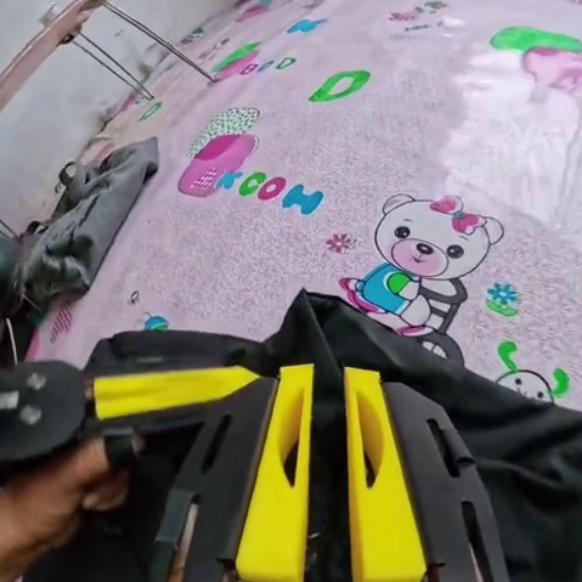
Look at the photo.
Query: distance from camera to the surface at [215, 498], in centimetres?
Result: It's roughly 6.4 cm from the lens.
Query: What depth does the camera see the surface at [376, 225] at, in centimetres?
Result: Around 32.4 cm.
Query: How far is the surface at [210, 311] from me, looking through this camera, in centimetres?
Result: 37.8 cm.
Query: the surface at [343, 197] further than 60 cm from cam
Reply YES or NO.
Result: NO
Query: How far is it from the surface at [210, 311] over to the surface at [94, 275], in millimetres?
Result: Around 347 mm.
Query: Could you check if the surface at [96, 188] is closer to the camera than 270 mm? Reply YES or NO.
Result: NO
